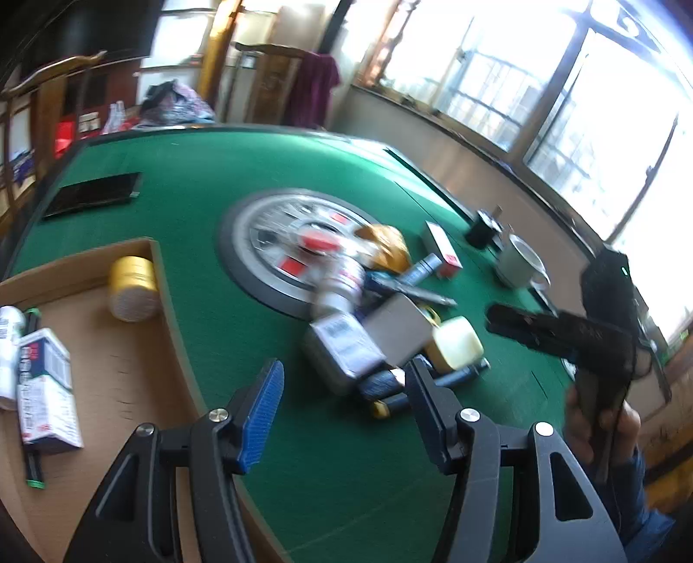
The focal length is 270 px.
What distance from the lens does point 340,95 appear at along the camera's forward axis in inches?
62.05

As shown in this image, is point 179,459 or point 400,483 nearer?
point 179,459

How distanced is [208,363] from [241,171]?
0.307 m

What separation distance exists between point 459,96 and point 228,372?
1.839 metres

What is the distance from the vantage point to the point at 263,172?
0.375m

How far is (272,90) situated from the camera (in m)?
0.899

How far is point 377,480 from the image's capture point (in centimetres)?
15.2

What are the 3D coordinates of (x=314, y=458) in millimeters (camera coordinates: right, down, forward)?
(-20, 110, 152)

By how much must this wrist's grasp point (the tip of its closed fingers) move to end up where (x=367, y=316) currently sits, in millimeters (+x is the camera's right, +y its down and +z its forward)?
(20, -15, 93)

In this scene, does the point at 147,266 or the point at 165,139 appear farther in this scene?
the point at 165,139

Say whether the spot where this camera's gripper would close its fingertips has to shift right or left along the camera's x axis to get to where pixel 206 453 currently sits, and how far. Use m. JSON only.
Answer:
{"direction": "left", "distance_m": 0.035}

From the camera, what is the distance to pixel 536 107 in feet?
2.668

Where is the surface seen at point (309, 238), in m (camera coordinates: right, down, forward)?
(-0.036, -0.058, 0.278)

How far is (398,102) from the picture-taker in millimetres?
1404

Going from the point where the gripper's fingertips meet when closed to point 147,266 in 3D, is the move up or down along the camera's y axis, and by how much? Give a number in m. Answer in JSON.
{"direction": "up", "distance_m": 0.054}

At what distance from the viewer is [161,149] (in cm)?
34.3

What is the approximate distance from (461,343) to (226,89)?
2143 millimetres

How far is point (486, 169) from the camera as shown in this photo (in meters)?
1.063

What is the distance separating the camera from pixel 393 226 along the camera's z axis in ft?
1.276

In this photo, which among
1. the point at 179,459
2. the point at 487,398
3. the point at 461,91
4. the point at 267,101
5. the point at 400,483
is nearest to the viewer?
the point at 179,459

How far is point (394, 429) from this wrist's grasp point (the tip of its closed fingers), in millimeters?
96

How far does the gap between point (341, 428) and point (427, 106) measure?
1767mm

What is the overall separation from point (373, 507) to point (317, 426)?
7.2cm

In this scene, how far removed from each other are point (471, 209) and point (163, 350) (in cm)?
138.6

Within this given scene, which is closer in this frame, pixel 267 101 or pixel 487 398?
pixel 487 398

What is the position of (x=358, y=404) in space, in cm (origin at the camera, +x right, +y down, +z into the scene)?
(1.1, 8.5, 19.0)

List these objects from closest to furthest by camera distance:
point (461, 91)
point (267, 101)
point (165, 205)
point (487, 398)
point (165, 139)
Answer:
1. point (487, 398)
2. point (165, 205)
3. point (165, 139)
4. point (267, 101)
5. point (461, 91)
